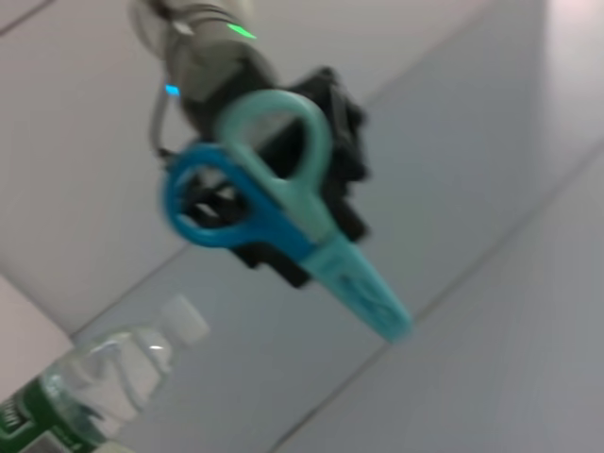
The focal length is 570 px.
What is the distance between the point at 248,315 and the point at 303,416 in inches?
7.00

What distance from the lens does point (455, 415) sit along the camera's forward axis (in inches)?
20.85

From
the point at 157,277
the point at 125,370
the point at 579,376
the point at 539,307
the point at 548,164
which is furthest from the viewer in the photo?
the point at 157,277

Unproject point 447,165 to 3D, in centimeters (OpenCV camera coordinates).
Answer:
(19.1, -8.5, 78.4)

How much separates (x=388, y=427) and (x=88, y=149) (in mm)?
529

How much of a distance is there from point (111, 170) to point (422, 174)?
1.421 ft

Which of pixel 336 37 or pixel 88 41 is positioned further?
pixel 336 37

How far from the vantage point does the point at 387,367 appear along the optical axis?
0.60m

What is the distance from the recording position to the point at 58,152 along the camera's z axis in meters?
0.76

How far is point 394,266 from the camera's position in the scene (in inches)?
27.27

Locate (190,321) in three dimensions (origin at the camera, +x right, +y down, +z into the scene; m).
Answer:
(-0.076, 0.060, 0.367)

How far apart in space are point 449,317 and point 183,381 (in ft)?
1.08

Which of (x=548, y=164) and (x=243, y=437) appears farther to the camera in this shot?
(x=548, y=164)

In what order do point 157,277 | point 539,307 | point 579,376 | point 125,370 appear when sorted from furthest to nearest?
point 157,277
point 539,307
point 579,376
point 125,370

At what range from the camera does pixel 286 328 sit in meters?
0.69

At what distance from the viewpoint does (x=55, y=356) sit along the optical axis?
2.359ft

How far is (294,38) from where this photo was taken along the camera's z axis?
2.880ft

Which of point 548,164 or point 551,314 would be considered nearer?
point 551,314

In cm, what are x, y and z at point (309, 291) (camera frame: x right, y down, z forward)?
(0.1, 8.0, 72.2)

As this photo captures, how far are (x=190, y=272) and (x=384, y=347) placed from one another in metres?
0.36

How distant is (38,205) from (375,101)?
55.1cm

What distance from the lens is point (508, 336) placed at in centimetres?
56.6

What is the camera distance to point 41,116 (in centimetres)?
73.4
